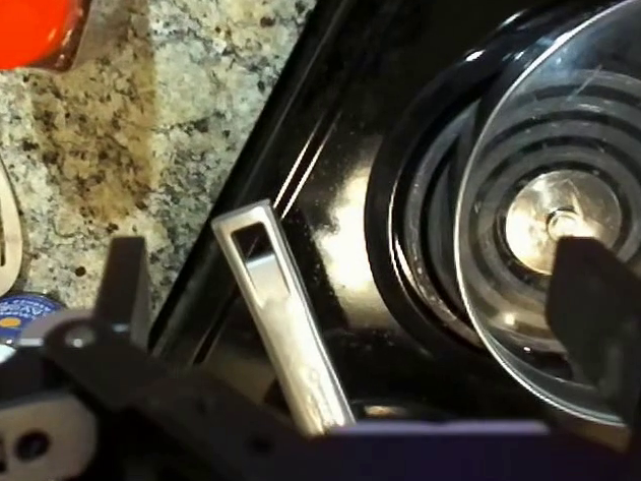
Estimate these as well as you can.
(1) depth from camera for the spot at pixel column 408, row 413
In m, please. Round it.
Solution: Close to 0.42m.
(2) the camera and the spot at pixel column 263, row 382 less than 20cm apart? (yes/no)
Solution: no
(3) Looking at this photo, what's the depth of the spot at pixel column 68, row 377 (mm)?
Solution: Depth: 105mm.
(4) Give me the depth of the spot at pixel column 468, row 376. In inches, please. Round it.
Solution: Approximately 16in.
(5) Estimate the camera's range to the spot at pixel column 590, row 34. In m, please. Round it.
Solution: It's about 0.35m away.
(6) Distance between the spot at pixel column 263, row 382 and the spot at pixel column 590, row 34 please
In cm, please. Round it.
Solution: ~23cm
